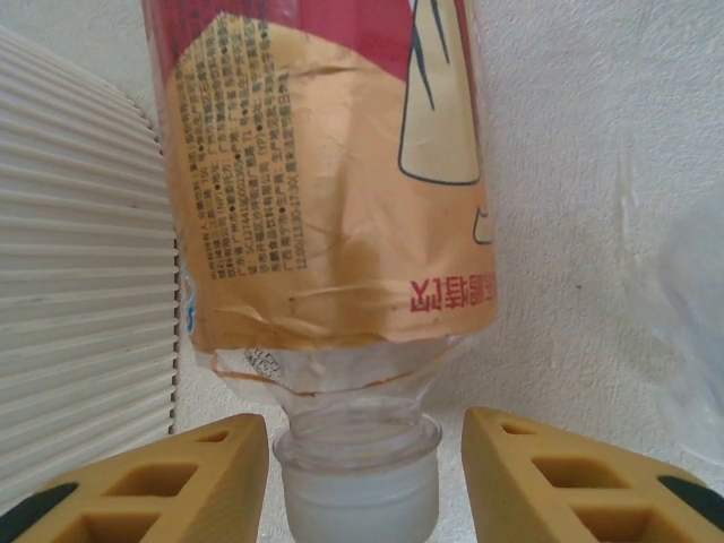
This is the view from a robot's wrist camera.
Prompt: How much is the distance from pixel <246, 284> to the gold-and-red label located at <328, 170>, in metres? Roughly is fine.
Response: Around 0.02 m.

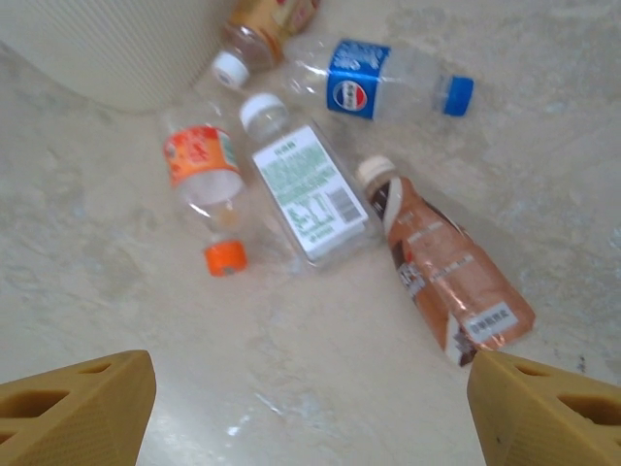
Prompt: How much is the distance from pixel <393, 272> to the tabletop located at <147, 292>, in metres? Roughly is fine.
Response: Around 0.21 m.

